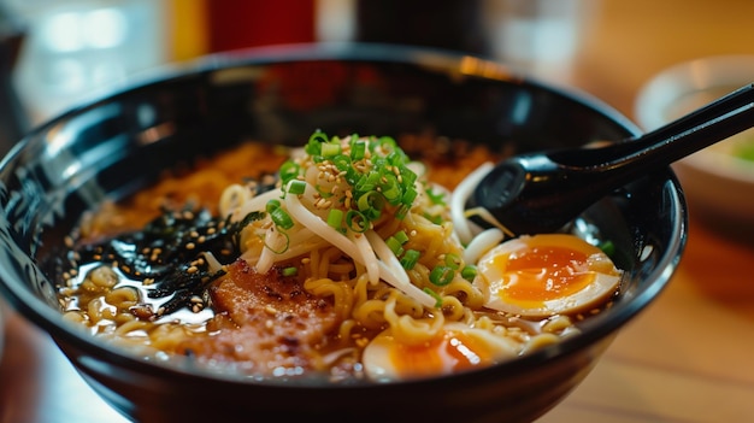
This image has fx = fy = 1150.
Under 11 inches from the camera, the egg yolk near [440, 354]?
nope
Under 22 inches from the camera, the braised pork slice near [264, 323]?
yep
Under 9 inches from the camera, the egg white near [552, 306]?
nope
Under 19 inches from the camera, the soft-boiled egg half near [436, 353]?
yep
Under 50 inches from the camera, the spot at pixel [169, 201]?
yep
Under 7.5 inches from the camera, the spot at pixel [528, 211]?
nope
